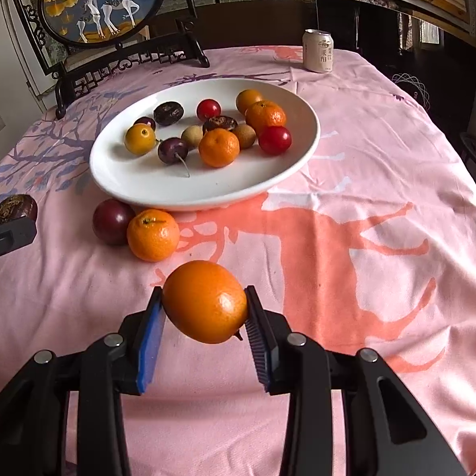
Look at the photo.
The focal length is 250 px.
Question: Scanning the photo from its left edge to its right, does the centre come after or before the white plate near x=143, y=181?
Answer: after

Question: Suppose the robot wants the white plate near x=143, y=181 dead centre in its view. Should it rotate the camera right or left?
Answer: left

